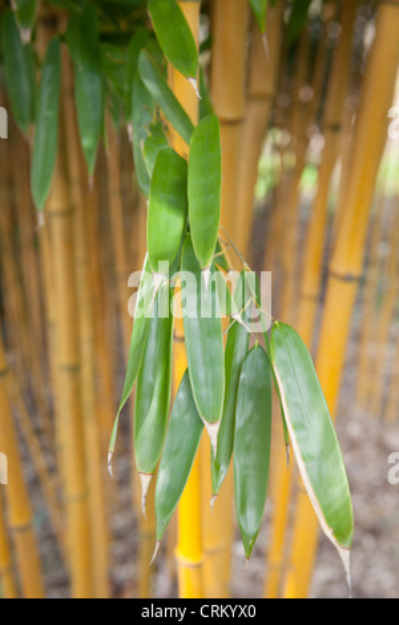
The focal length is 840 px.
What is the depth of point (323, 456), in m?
0.442
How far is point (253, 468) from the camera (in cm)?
47.1
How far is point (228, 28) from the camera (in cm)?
54.3
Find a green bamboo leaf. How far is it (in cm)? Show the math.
Location: (314, 438)
Endpoints: (279, 323), (349, 568)
Span in pixels = √((349 - 279)² + (568 - 323)²) = 255 px
Actual span ≈ 13.5 cm
Distance = focal length · actual span / span in pixels = 840 · 13.5 / 255 = 44.5 cm
